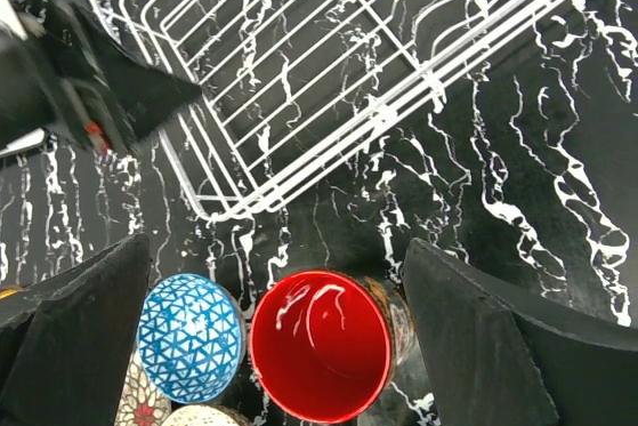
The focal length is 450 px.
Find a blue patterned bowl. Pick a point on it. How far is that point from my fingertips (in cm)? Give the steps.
Where the fingertips would meet: at (272, 249), depth: about 14.9 cm
Blue patterned bowl: at (193, 326), depth: about 42.9 cm
Forward = object depth - fingertip depth = 42.9 - 14.9 = 28.0 cm
Right of the fingertips: about -7.9 cm
Down from the fingertips: about 11.0 cm
Straight-line distance = sqrt(forward^2 + right^2 + down^2) = sqrt(28.0^2 + (-7.9)^2 + 11.0^2) = 31.1 cm
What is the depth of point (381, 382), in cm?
28.8
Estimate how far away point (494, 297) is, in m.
0.092
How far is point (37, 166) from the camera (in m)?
0.625
